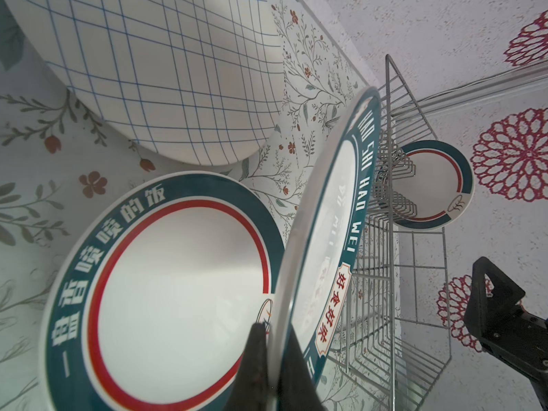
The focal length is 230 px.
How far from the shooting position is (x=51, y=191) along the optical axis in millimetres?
146

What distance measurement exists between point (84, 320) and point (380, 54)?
0.658m

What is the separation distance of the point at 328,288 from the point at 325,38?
42.3cm

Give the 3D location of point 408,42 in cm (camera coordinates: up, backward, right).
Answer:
(32.8, -48.8, 28.9)

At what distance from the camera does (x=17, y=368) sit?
132 millimetres

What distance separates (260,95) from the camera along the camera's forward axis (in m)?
0.277

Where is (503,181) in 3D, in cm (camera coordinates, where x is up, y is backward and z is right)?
(5.6, -55.9, 56.2)

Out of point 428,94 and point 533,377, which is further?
point 428,94

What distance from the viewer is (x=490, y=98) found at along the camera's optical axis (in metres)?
0.585

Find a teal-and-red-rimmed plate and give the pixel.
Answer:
(333, 220)

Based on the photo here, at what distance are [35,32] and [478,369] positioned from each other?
905 mm

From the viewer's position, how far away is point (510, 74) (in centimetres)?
54.0

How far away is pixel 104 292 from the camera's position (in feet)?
0.494

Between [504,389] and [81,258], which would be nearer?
[81,258]

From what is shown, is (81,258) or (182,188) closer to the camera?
(81,258)

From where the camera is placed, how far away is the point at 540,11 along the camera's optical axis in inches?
16.24

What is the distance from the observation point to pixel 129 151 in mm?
179

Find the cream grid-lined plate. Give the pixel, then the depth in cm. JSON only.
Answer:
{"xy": [161, 78], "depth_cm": 19.4}

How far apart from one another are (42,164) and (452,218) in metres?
0.559
